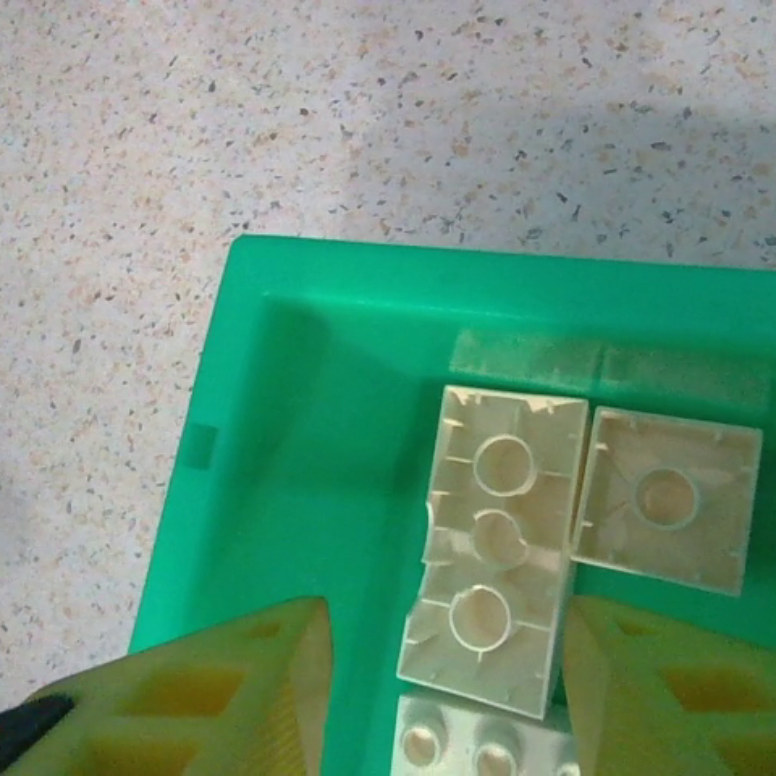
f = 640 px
- Need the left-right offset of the upside-down cream brick at (500, 542) wrt the fingertips.
- right 1.2 cm
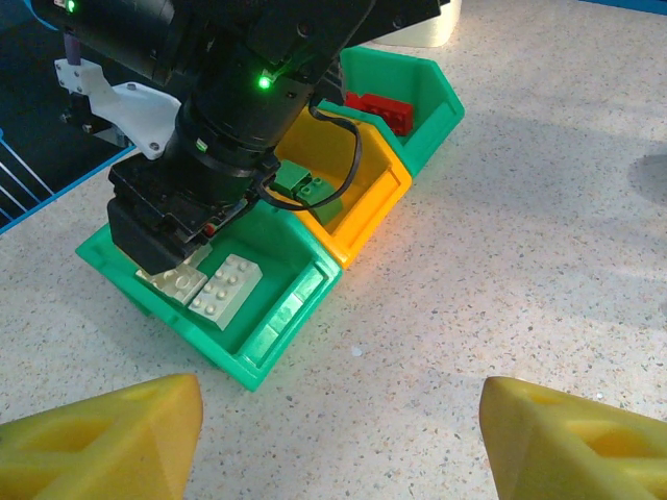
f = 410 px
- Need the left-right offset of the yellow-orange bin at (367, 198) wrt the fingertips.
- right 2.4 cm
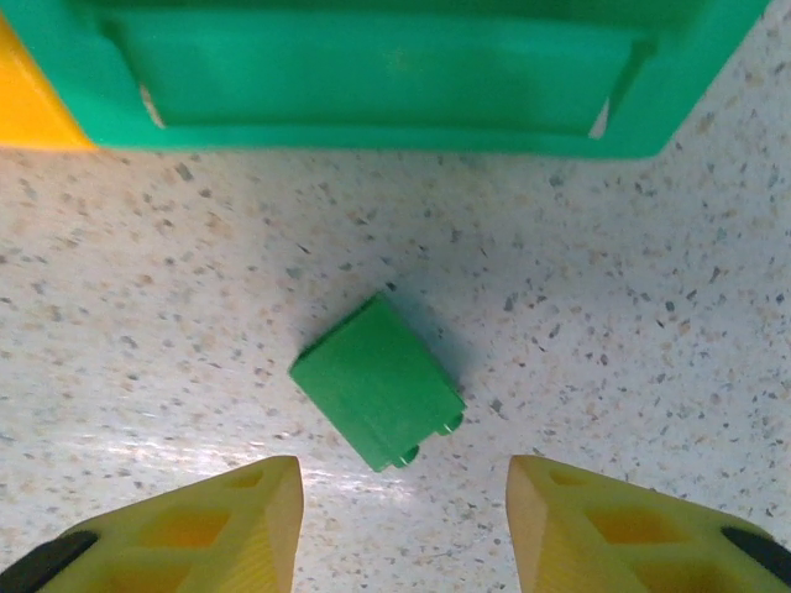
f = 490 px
- Need the left-right offset of the green brick wrt the fingertips.
- left 0.7 cm
